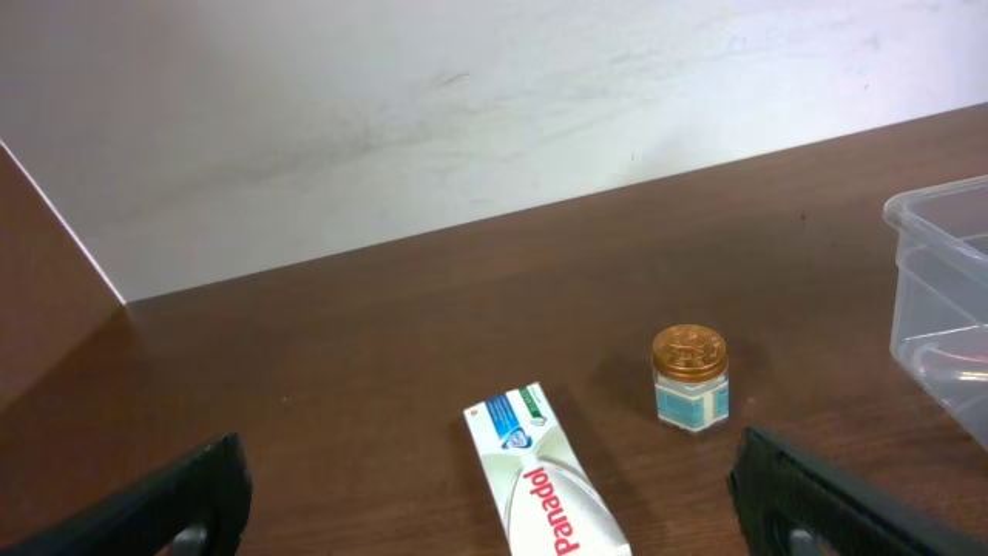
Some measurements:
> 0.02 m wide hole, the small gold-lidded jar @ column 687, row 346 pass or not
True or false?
false
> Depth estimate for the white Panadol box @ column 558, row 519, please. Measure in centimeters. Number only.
23.4
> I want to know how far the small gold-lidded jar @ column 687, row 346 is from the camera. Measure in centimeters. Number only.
27.8
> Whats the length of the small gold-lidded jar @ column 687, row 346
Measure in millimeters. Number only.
59
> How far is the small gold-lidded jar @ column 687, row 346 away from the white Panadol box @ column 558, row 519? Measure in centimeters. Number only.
11.7
